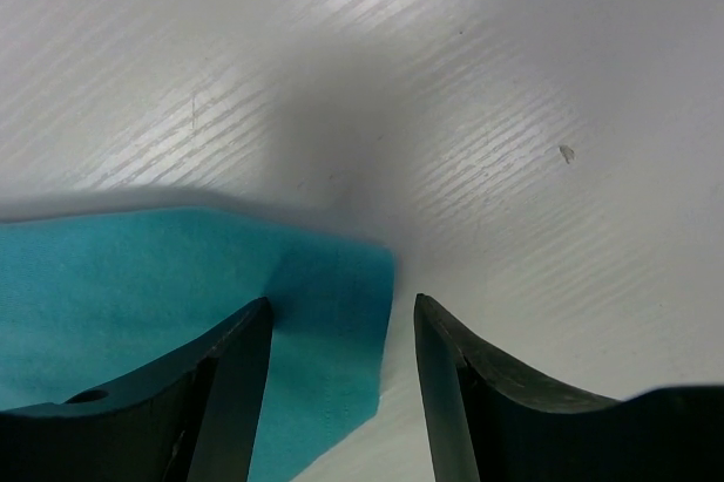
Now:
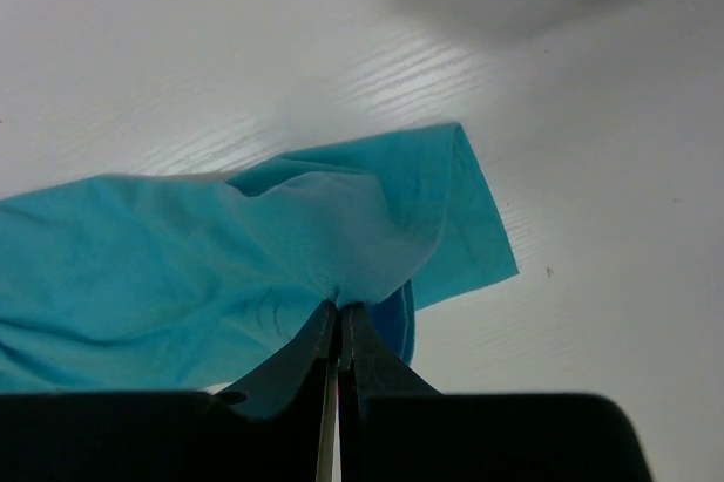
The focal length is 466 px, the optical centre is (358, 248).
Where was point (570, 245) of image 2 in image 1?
[601, 92]
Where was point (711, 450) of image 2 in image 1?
out of view
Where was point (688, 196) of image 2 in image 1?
out of view
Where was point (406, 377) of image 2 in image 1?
on the gripper
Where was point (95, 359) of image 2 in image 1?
out of view
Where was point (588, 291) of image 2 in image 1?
[646, 175]
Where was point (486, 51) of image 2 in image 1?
out of view
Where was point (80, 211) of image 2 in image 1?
out of view
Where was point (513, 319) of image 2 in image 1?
[514, 252]
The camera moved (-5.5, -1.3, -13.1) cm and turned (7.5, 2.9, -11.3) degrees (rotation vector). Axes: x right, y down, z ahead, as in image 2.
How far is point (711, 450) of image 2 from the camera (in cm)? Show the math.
Same point in image 1: out of view, so can't triangulate
Estimated depth ≈ 32.0 cm
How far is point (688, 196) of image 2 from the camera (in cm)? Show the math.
Same point in image 1: out of view, so can't triangulate
Estimated depth ≈ 27.4 cm
